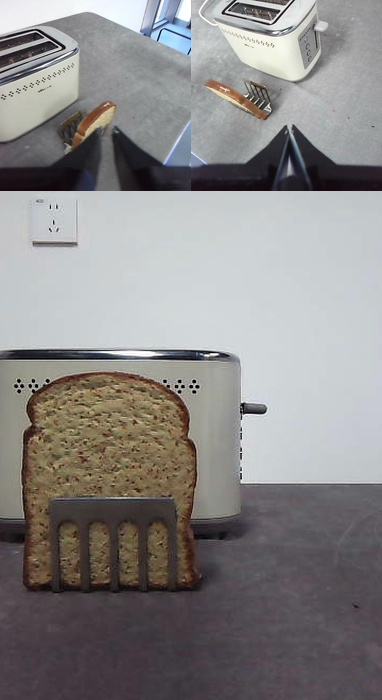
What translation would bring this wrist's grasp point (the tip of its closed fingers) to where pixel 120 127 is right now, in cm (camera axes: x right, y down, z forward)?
(6.0, 5.9, 35.7)

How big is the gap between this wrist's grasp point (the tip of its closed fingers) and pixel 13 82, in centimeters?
25.4

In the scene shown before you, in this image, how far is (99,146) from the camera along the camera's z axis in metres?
0.118

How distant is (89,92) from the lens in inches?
22.76

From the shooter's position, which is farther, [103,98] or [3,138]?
[103,98]

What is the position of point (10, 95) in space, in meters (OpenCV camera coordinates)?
(-0.154, 0.000, 0.341)

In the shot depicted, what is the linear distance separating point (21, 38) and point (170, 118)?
1.481 ft

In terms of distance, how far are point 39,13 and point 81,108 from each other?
59.7cm

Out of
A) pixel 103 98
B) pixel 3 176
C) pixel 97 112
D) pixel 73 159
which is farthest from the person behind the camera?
pixel 103 98

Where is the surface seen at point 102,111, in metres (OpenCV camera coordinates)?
(0.013, 0.030, 0.327)

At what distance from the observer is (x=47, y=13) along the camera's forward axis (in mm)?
916

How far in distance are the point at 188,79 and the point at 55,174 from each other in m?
0.725

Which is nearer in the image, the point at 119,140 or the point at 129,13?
the point at 119,140

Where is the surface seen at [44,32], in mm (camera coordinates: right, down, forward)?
(-123, -153, 453)

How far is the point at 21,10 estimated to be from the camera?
804 millimetres

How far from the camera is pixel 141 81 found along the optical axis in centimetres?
64.3

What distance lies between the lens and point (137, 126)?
0.493m

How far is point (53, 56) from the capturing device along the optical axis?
38.1 cm

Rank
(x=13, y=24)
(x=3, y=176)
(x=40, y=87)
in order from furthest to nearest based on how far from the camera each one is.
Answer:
(x=13, y=24), (x=40, y=87), (x=3, y=176)

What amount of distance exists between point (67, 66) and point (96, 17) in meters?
0.743

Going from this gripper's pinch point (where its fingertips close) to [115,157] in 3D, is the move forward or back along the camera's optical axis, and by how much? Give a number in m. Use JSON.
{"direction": "back", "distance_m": 0.021}

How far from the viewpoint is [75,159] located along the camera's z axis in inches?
3.39

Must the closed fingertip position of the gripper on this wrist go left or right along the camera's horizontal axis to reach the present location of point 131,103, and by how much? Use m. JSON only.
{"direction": "right", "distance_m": 0.105}

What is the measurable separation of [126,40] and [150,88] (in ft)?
1.165

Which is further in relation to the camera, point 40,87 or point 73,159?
point 40,87

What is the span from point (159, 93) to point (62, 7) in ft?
2.294

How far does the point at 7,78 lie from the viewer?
32.3cm
